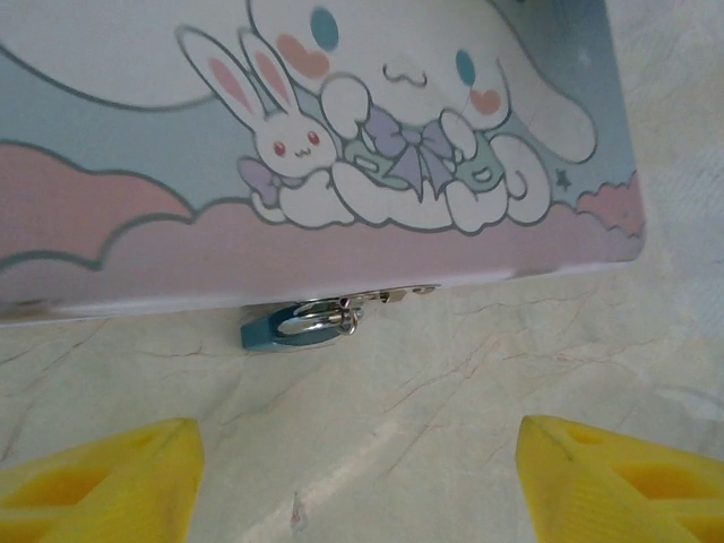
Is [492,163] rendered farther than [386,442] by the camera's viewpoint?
No

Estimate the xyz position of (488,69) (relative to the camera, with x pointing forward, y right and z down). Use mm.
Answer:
(97, 29, -45)

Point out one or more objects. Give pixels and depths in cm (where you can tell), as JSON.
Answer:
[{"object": "padlock", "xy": [289, 328], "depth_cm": 11.8}, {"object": "small metal hasp", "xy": [390, 294]}]

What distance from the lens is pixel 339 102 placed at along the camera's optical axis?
0.247ft

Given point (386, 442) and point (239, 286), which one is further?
point (386, 442)

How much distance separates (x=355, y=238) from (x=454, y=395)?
0.404 feet

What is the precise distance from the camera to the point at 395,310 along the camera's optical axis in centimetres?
16.7

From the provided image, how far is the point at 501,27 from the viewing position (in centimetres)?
10.2

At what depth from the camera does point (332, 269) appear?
70mm

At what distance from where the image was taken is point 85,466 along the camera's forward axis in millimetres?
70

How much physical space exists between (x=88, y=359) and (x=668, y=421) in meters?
0.297

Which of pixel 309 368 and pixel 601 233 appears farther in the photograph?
pixel 309 368

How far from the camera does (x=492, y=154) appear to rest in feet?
0.308

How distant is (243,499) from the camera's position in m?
0.129

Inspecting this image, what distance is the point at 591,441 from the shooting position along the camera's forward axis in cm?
7.7

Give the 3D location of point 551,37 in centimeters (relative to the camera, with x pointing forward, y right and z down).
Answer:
(11.1, 5.0, -6.0)

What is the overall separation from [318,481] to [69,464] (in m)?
0.087

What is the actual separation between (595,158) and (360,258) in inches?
3.10
